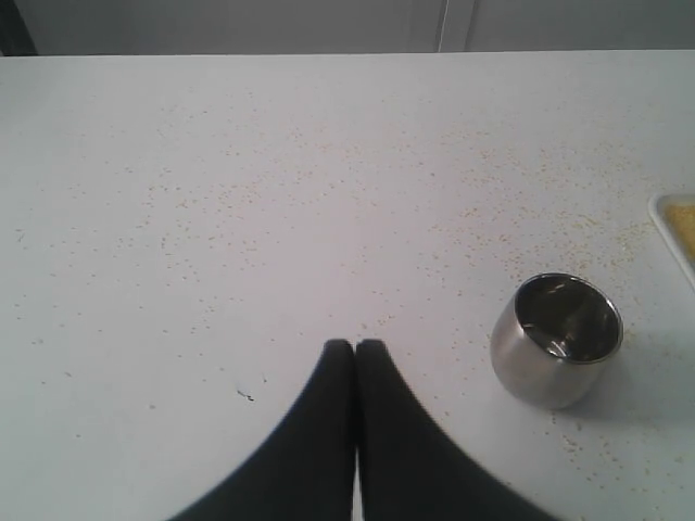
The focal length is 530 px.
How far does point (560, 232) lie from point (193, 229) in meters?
0.327

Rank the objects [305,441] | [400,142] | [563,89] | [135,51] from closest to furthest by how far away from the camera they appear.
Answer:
[305,441] < [400,142] < [563,89] < [135,51]

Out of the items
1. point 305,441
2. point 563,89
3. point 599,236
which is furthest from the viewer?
point 563,89

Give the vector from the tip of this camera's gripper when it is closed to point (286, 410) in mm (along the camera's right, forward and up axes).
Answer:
(-43, 248, -88)

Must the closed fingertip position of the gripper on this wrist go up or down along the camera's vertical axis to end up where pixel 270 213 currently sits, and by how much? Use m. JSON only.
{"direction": "up", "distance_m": 0.053}

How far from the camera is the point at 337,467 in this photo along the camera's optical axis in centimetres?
7.0

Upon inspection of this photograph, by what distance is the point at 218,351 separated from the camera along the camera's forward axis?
0.396 metres

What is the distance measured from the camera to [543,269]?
0.454 meters

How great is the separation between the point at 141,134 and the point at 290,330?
0.290 meters

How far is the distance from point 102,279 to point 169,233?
0.066 m

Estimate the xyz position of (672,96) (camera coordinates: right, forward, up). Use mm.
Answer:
(378, 625, 162)

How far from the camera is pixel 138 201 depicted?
1.628 ft

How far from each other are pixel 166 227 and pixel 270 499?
0.441 metres

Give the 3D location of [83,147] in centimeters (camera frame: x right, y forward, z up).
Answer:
(-26.5, 54.4, 9.0)

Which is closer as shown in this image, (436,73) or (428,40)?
(436,73)

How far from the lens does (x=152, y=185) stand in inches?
20.11

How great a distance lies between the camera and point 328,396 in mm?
90

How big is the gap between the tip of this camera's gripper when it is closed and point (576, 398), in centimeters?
28.2

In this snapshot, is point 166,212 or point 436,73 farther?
point 436,73

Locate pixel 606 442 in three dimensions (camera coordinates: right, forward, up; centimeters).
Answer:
(17.3, 35.9, -13.7)

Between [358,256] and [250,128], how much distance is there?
0.681 feet

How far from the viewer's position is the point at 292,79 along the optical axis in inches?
24.89

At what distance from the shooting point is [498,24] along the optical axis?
1.064 m

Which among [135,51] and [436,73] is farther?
[135,51]

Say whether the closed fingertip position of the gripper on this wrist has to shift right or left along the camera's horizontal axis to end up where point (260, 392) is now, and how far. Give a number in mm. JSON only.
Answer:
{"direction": "left", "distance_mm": 62}

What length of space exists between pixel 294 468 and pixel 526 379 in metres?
0.311

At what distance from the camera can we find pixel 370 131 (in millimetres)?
571
